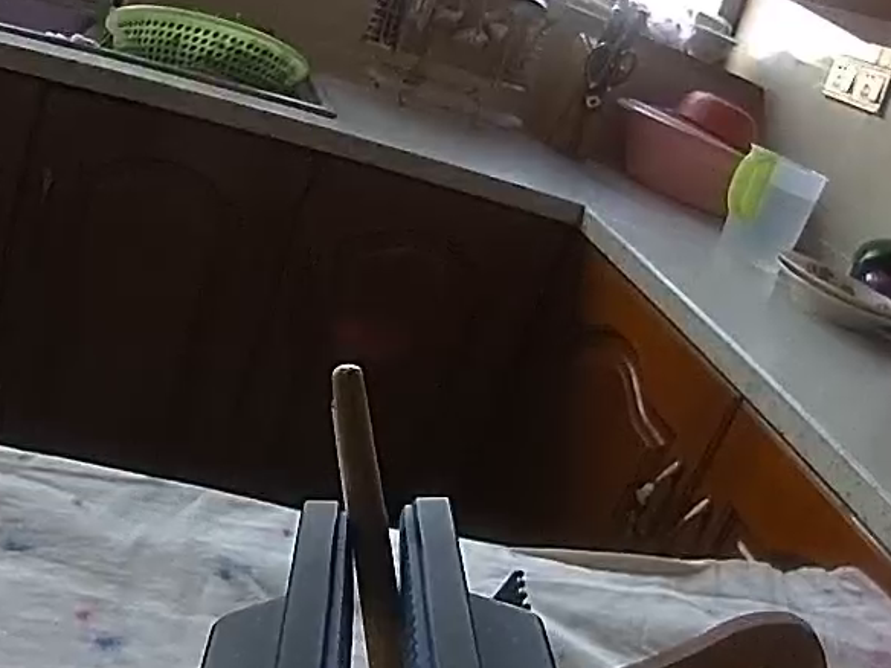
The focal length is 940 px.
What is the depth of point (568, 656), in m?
0.419
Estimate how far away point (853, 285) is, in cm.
120.6
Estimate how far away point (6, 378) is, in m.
1.199
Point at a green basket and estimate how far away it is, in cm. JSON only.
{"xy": [188, 41], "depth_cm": 118.4}
